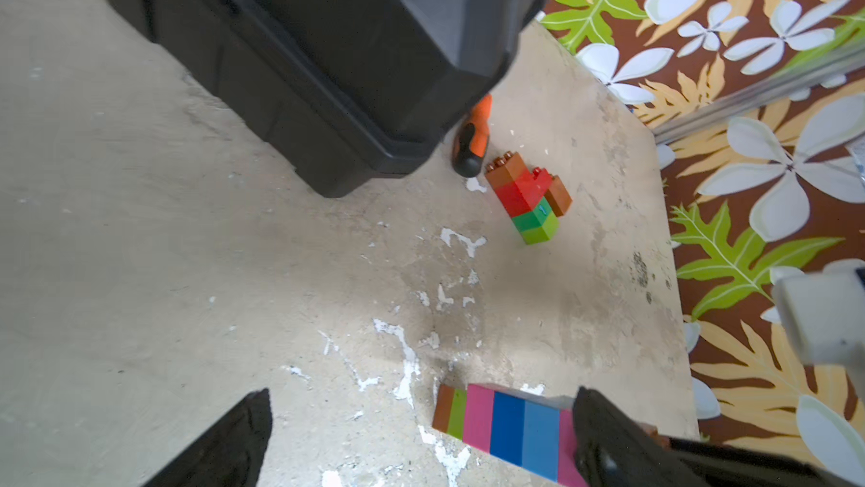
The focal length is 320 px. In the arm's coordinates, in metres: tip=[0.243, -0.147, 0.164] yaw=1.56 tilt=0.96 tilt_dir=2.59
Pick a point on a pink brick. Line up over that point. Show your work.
Pink brick: at (479, 397)
Spot straight below the gripper: (289, 369)
Offset right in the image ≈ 0.097 m
Offset up in the image ≈ -0.016 m
Image right, in the arm's axes = (cos(yaw), sin(yaw)) = (cos(1.56), sin(1.56)) = (0.011, 1.000)
Image up, in the arm's axes = (-sin(yaw), cos(yaw)) = (-1.000, 0.011)
Move = offset right × image right + offset up × image up = 0.097 × (0.011, 1.000) + (-0.016) × (-1.000, 0.011) = (0.017, 0.097) m
Target = tip + move = (0.243, -0.147) + (0.017, 0.097) = (0.260, -0.050) m
Distance to move = √(0.017² + 0.097²) = 0.098 m
Lined up before moving (within 0.02 m)? 0.098 ≥ 0.02, so no
